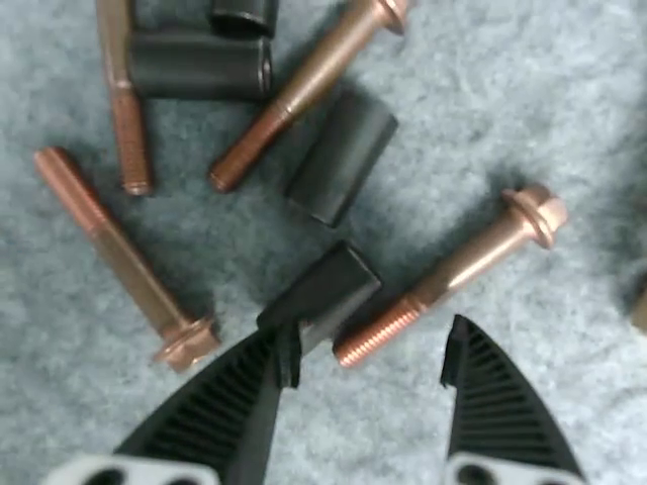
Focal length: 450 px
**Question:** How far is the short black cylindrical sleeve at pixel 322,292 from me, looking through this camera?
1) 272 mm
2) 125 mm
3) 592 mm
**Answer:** 2

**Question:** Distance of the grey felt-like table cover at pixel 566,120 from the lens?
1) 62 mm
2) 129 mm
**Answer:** 2

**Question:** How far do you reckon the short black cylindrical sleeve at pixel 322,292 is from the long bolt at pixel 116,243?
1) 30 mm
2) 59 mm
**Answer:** 2

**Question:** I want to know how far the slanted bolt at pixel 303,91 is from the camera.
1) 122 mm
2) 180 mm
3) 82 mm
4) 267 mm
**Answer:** 1

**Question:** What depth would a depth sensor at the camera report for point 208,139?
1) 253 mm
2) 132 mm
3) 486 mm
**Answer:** 2

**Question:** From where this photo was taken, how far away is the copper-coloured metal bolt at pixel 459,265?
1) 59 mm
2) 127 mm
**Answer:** 2

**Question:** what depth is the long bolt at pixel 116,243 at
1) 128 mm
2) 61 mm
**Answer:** 1

